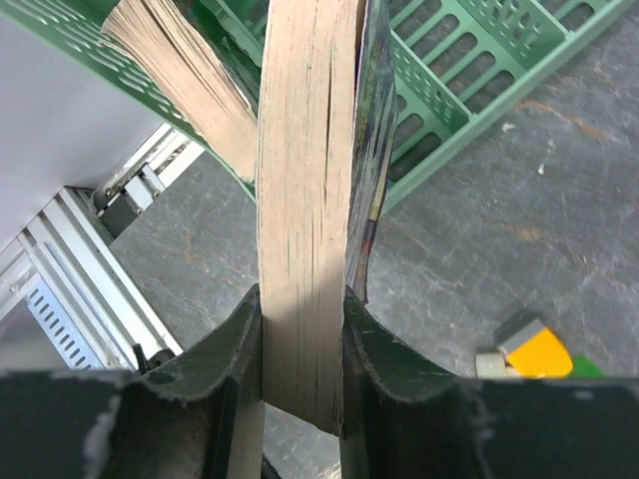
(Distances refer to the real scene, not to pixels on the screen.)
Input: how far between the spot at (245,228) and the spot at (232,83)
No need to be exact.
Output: 0.23 m
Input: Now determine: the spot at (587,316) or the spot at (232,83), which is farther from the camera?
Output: the spot at (587,316)
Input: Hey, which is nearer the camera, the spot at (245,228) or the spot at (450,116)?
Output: the spot at (450,116)
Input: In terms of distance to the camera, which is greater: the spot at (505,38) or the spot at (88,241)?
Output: the spot at (88,241)
